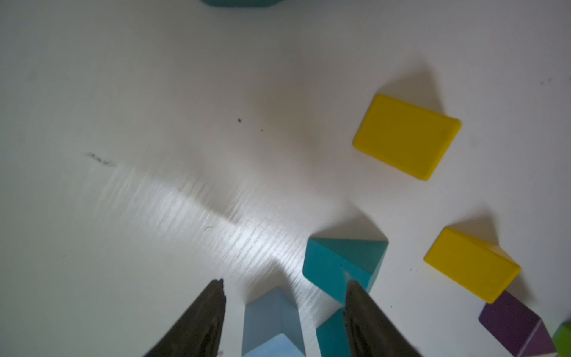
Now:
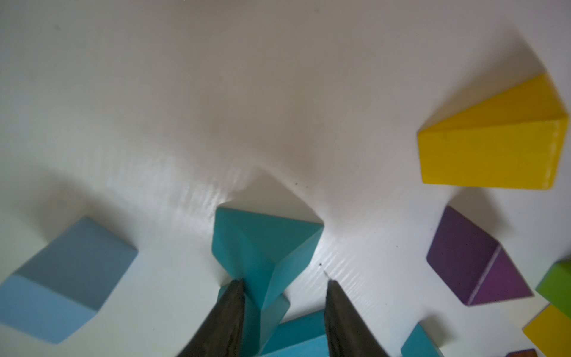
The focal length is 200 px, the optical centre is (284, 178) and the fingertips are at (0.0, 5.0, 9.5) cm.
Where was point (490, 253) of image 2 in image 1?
[533, 323]
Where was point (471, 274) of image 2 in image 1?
[518, 335]
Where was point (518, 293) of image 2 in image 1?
[549, 350]
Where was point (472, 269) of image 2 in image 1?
[519, 332]
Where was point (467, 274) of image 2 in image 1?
[515, 335]
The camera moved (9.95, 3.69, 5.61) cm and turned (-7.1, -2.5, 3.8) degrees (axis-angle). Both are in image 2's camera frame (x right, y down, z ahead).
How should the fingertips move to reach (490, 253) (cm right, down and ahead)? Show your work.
Match in image 1: (533, 323)
Lens distortion: small
With the camera's turn undone = (533, 323) rotated by (7.1, 2.5, -3.8) degrees = (545, 279)
Parallax in x = 545 - 490 = 55 px
Pixels from centre = 545 - 284 = 261 px
Depth = (focal length × move right - pixels from centre × move ahead) / parallax = (200 × 9.95 - 261 × 5.61) / 55 = (1990 - 1464.21) / 55 = 525.79 / 55 = 9.6 cm
Right of the camera ≈ 10.0 cm
Down from the camera ≈ 3.4 cm
Offset = (right, down, depth) - fingertips = (10.0, 3.4, 9.6) - (0.0, 5.0, 9.5) = (10.0, -1.6, 0.1) cm
Is that point where the fingertips would close? no
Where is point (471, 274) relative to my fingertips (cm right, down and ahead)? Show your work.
Match in image 1: (518, 335)
Lens distortion: small
With the camera's turn undone = (518, 335) rotated by (7.1, 2.5, -3.8) degrees = (528, 290)
Parallax in x = 528 - 471 = 57 px
Pixels from centre = 528 - 284 = 244 px
Depth = (focal length × move right - pixels from centre × move ahead) / parallax = (200 × 9.95 - 244 × 5.61) / 57 = (1990 - 1368.84) / 57 = 621.16 / 57 = 10.9 cm
Right of the camera ≈ 10.2 cm
Down from the camera ≈ 4.9 cm
Offset = (right, down, depth) - fingertips = (10.2, 4.9, 10.9) - (0.0, 5.0, 9.5) = (10.2, -0.1, 1.4) cm
Is that point where the fingertips would close? no
